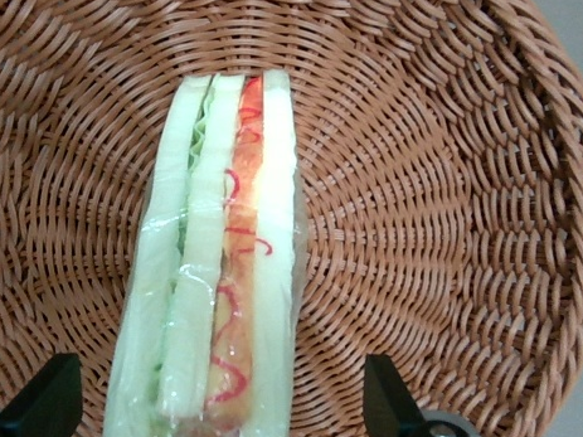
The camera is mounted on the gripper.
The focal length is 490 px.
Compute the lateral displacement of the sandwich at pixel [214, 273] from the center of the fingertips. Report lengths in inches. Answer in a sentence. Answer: It comes to 0.1 inches to the left.
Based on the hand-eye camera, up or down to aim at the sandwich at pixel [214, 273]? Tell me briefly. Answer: Up from the camera's view.
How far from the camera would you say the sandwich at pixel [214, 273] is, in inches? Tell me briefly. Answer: Close to 5.8 inches.
